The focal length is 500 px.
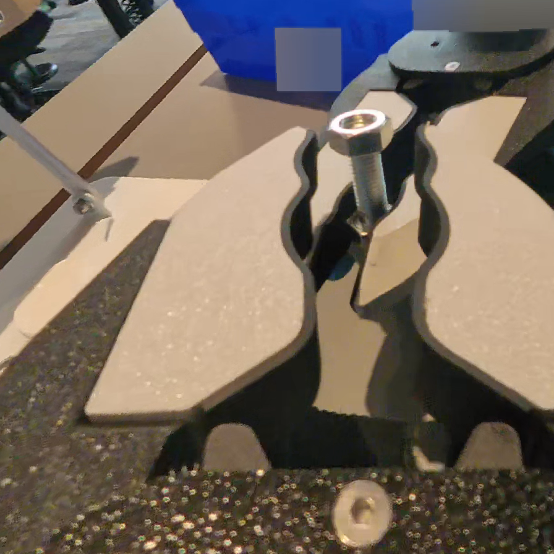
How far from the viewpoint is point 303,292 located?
0.264 ft

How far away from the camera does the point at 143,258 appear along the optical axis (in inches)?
3.58

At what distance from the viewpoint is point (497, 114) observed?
152 millimetres

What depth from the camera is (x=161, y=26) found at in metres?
0.668

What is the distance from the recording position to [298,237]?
0.100m

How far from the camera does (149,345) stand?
7.8 cm
